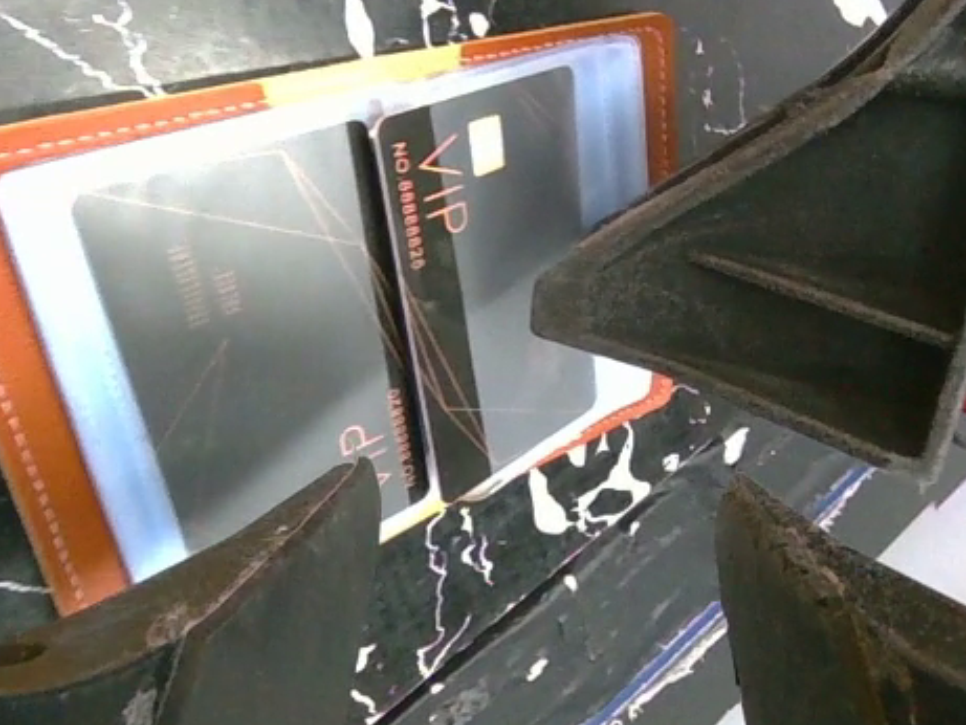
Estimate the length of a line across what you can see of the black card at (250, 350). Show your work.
Real size: about 5.1 cm
Endpoints: (130, 383), (397, 310)
Size in the image = sqrt((397 - 130)^2 + (383 - 310)^2) = 277 px
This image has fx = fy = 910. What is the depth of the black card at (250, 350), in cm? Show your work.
Depth = focal length * real size / size in the image = 910 * 5.1 / 277 = 16.8 cm
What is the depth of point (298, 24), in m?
0.162
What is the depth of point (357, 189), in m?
0.169
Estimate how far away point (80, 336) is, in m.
0.147
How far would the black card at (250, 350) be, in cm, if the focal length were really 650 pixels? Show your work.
Depth = focal length * real size / size in the image = 650 * 5.1 / 277 = 12.0 cm
